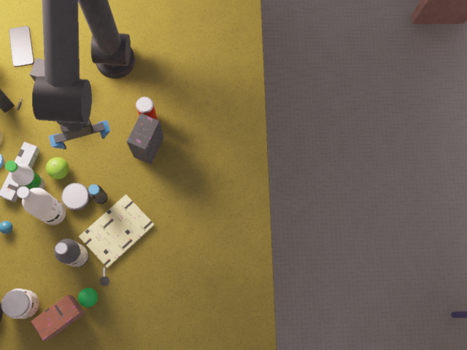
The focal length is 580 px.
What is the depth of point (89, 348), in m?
1.707
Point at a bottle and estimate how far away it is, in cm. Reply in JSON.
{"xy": [41, 205], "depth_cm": 159.7}
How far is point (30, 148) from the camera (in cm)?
181.1
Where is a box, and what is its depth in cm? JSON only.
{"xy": [58, 317], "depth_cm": 165.3}
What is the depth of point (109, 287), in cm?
175.2
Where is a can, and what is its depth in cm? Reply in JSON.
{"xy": [76, 197], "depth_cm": 178.1}
